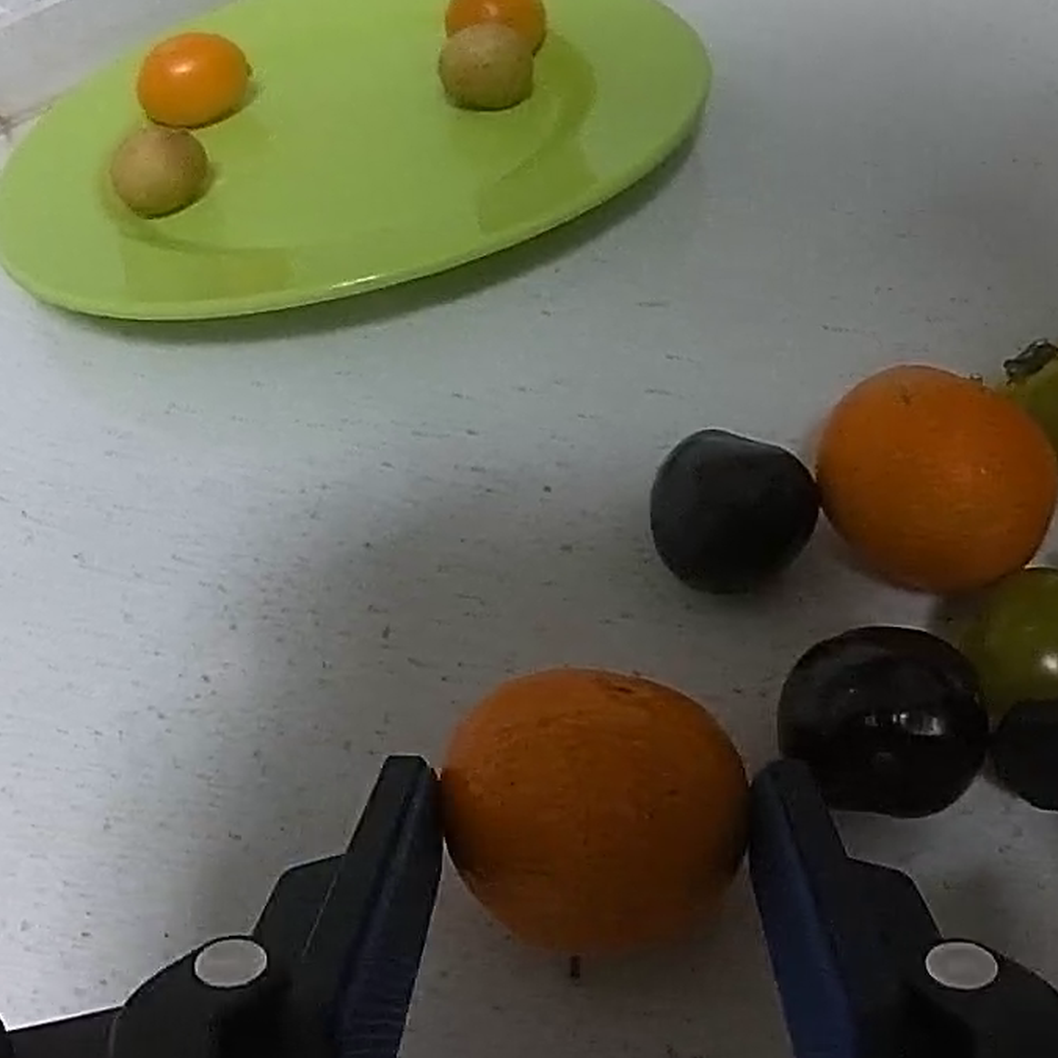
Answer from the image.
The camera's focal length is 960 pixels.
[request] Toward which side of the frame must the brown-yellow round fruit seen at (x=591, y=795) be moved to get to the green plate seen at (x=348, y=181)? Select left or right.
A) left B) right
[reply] A
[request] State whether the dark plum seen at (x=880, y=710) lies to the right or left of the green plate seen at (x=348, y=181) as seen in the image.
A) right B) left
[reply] A
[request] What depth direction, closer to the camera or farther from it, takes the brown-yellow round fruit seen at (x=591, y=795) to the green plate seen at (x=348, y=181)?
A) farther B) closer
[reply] A
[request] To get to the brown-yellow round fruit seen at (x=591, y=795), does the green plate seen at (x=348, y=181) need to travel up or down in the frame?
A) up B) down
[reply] B
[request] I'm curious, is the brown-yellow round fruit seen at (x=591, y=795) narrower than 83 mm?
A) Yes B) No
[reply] A
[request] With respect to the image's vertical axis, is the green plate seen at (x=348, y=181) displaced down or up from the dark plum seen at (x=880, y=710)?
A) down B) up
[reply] B
